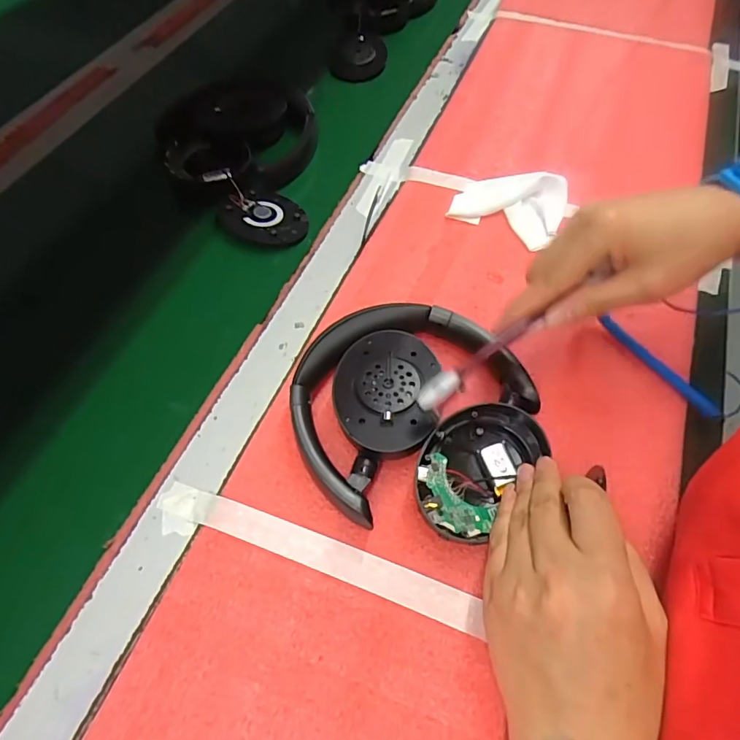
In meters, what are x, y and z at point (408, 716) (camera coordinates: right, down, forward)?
(0.019, 0.175, 0.251)

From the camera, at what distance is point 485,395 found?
349 mm

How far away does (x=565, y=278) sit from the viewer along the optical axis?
28.3 centimetres

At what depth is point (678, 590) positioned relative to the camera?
0.24 m

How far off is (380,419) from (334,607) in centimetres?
10.9

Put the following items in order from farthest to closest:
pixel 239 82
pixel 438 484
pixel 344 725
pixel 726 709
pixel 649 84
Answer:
pixel 649 84, pixel 239 82, pixel 438 484, pixel 344 725, pixel 726 709

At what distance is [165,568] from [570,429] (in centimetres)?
27.3

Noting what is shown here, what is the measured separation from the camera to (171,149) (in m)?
0.48

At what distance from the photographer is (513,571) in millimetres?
234

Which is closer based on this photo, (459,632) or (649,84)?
(459,632)

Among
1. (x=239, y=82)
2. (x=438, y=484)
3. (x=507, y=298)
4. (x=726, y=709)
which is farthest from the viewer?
(x=239, y=82)

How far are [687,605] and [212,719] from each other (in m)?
0.24

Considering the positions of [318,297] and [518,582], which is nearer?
[518,582]

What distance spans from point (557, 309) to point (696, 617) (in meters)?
0.17

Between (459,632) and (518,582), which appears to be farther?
(459,632)

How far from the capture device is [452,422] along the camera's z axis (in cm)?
30.9

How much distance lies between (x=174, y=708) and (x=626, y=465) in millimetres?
296

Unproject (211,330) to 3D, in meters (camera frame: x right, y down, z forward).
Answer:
(-0.123, -0.030, 0.384)

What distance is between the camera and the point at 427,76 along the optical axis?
0.57 m

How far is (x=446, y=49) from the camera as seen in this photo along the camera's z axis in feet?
1.95

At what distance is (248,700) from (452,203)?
1.293 ft

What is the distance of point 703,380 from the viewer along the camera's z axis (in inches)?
15.24

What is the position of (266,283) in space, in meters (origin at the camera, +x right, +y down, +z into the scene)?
(-0.085, -0.072, 0.411)
